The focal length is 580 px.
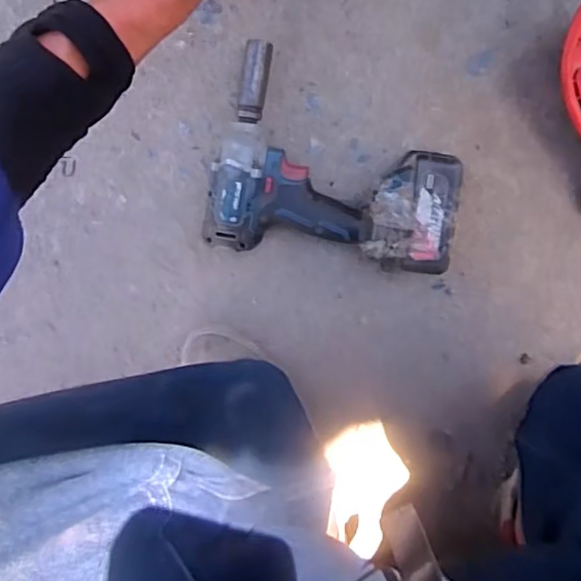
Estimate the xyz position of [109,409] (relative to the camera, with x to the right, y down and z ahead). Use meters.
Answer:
(-0.111, 0.069, 0.384)

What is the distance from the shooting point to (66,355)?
0.680m

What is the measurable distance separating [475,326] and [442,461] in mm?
151

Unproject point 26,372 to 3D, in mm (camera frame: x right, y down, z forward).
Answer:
(-295, 85, 697)

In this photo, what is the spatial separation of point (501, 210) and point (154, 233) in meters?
0.369

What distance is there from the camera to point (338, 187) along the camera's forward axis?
599 mm

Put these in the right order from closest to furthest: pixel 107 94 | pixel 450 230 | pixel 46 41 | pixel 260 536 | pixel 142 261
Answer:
1. pixel 46 41
2. pixel 107 94
3. pixel 260 536
4. pixel 450 230
5. pixel 142 261

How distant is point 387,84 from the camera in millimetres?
566

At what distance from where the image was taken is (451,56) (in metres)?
0.550

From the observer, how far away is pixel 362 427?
2.210 feet

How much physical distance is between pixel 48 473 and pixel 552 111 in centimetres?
52.0

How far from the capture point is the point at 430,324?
62.3 cm

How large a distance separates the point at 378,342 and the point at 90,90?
0.418 m

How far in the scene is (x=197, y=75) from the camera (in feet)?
1.926

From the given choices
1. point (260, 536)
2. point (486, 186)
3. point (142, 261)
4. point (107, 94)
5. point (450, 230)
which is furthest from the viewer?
point (142, 261)

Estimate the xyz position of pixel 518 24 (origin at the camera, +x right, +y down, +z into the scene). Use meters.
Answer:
(0.228, -0.264, 0.532)

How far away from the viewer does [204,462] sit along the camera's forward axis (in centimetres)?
36.1

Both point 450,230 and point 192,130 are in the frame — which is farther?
point 192,130

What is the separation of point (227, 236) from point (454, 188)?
0.723ft

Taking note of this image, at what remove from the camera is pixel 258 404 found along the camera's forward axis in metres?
0.532

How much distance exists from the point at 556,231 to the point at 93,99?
46.6 cm

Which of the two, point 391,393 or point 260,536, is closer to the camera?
point 260,536

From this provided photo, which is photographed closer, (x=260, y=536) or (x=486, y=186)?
(x=260, y=536)
